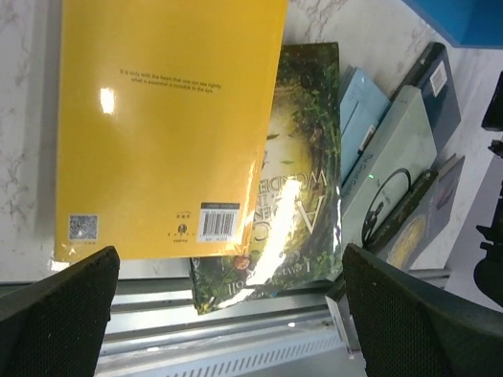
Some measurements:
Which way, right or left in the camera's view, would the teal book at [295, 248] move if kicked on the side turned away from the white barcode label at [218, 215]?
Left.
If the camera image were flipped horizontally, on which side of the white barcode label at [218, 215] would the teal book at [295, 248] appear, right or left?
Left.
